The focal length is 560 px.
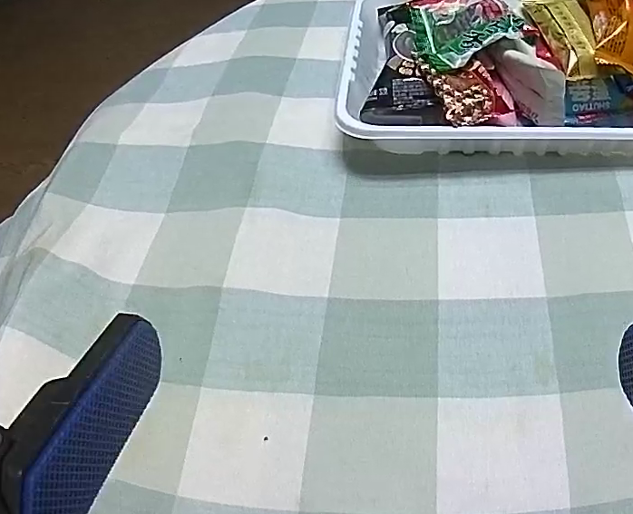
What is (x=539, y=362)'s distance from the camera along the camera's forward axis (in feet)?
0.854

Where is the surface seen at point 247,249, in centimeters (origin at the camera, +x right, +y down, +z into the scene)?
(-4.1, -0.4, 33.0)

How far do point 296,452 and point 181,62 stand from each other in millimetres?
371

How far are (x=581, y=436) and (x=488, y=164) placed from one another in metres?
0.191

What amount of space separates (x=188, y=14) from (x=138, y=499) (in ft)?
5.910

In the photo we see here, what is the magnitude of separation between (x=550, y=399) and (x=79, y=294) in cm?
26.1

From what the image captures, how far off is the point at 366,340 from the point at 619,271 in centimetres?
14.7

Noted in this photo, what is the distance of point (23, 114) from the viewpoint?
1.490 meters

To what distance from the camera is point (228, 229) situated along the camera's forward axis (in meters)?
0.341

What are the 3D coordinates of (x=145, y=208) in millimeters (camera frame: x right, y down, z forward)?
(-115, -29, 363)

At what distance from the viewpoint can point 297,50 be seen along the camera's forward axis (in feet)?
1.545

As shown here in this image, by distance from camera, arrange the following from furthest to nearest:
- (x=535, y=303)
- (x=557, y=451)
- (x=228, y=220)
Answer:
1. (x=228, y=220)
2. (x=535, y=303)
3. (x=557, y=451)

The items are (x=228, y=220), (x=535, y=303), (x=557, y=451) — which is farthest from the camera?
(x=228, y=220)

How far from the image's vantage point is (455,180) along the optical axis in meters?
0.347

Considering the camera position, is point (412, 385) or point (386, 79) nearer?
point (412, 385)

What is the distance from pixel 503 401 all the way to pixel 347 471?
0.080 meters

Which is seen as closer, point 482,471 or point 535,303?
point 482,471

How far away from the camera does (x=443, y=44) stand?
1.224ft

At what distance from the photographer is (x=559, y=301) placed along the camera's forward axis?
0.917ft

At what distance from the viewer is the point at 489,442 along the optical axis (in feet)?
0.783

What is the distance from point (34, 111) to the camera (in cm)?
149.7

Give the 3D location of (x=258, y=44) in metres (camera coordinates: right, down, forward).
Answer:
(-0.057, -0.192, 0.486)
